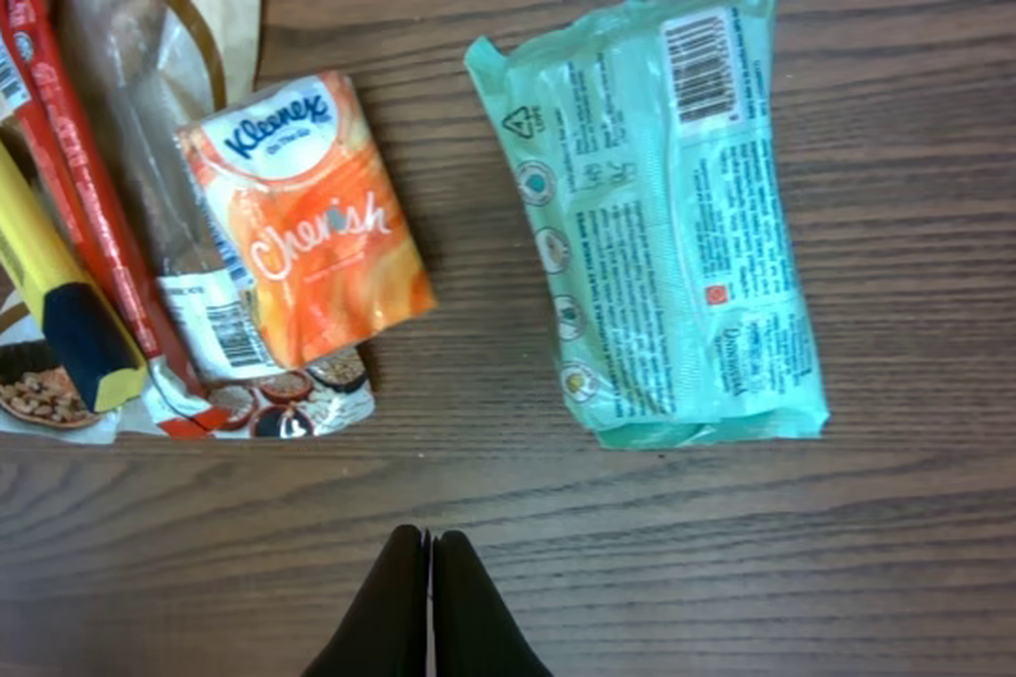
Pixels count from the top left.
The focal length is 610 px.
(1) If the picture were rotated 90 degrees clockwise, would the orange packet at [281, 153] appear below or above the pale green printed packet at [627, 96]?
Solution: above
(2) Sweeping a sheet leftward across the whole view, which ends up covered first: the pale green printed packet at [627, 96] or the orange packet at [281, 153]?
Solution: the pale green printed packet
